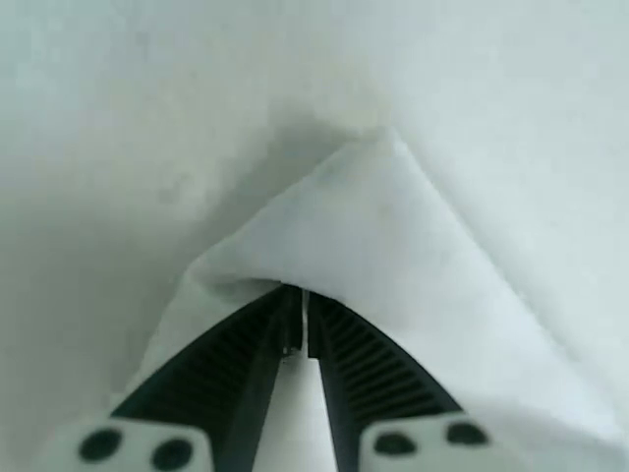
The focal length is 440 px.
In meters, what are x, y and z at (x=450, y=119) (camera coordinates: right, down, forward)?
(0.037, -0.035, 0.132)

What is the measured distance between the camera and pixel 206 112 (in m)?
0.126

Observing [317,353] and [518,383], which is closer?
[317,353]

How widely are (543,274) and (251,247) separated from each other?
92 millimetres

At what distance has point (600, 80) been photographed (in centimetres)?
13.4

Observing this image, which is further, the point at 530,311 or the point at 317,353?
the point at 530,311

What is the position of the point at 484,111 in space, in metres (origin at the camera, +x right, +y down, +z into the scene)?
(0.047, -0.037, 0.132)

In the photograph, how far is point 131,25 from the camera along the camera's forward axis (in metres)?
0.121

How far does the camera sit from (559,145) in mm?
136

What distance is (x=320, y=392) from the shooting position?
0.456ft

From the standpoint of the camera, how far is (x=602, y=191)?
0.455 feet

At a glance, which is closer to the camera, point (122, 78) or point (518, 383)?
point (122, 78)

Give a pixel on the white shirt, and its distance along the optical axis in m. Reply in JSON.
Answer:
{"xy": [393, 266], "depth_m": 0.140}

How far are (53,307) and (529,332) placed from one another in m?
0.148

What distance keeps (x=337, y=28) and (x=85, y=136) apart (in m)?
0.077

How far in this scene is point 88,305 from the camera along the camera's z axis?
5.16 inches

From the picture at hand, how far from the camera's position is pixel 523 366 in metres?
0.149

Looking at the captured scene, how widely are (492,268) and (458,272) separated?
1.1 cm
